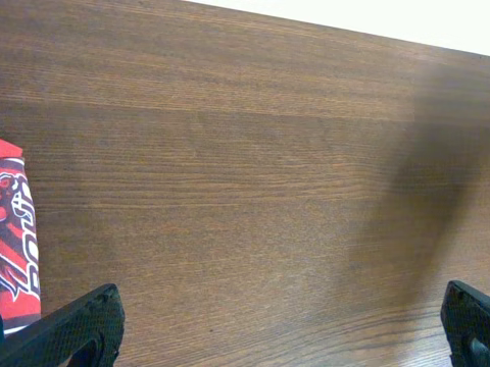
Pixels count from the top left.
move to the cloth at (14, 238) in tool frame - 193 mm to the left, 66 mm down and 123 mm forward
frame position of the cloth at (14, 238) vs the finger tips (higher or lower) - higher
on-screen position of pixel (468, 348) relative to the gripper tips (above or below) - below
